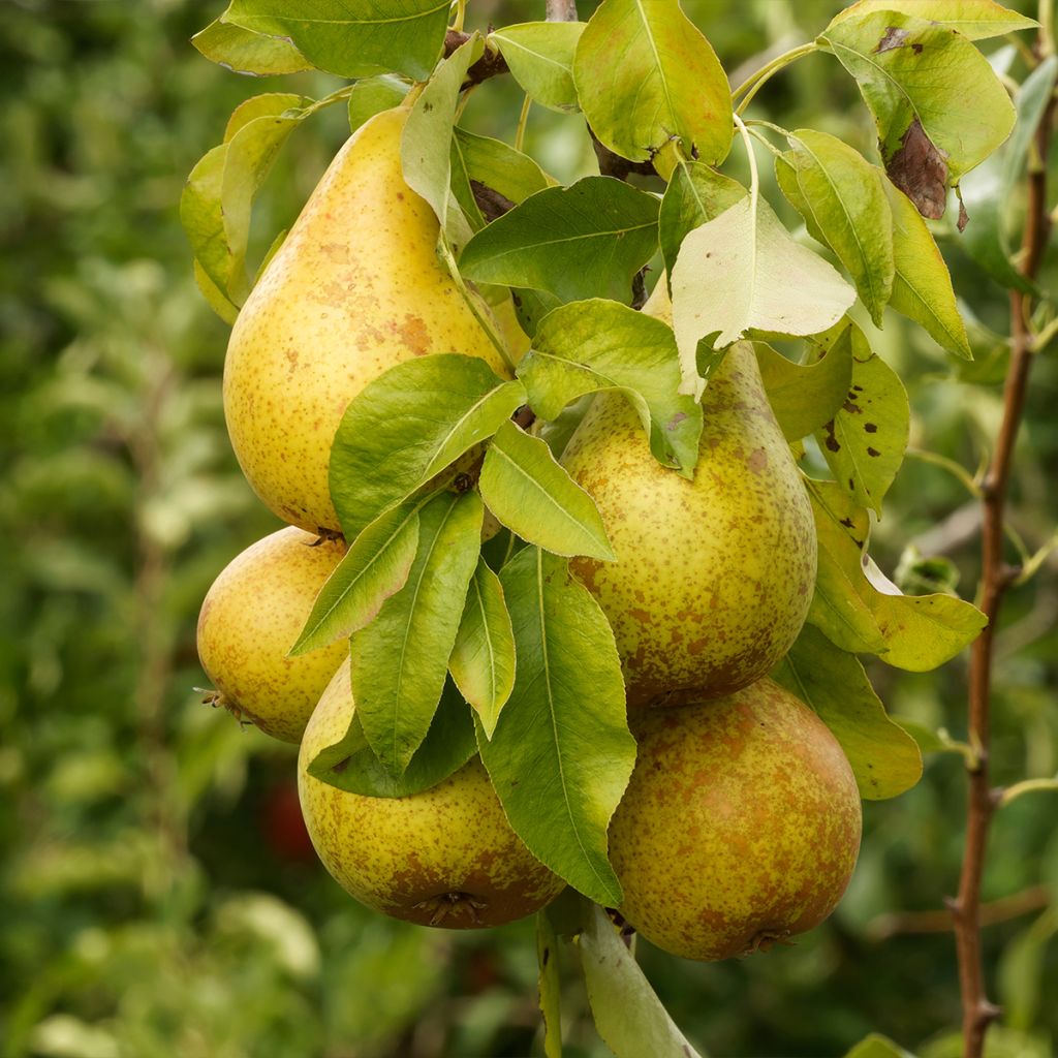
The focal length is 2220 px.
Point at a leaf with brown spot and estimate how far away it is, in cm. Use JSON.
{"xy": [923, 88], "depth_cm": 57.2}
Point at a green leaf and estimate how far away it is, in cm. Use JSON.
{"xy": [561, 724], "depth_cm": 54.8}
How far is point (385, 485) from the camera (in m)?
0.550
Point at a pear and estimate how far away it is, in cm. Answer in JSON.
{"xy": [339, 320], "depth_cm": 57.7}
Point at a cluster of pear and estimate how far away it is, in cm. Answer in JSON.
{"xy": [662, 598], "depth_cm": 55.2}
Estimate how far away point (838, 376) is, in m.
0.580
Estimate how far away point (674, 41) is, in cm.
55.4
